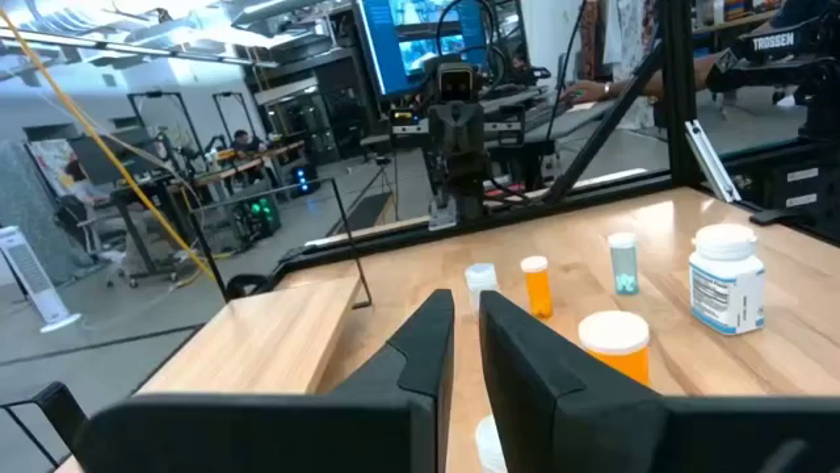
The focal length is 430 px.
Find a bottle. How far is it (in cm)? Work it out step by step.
Location: (725, 263)
Endpoints: (727, 224), (727, 334)
Size in pixels = 334 - 224 = 110 px
Physical size ≈ 9.1 cm
Depth = focal length × physical size / size in pixels = 430 × 9.1 / 110 = 35.6 cm
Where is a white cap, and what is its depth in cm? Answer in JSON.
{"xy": [613, 333], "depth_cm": 28.3}
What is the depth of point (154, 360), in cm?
253.5
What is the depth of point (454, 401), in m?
0.356
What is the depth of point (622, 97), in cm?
67.4
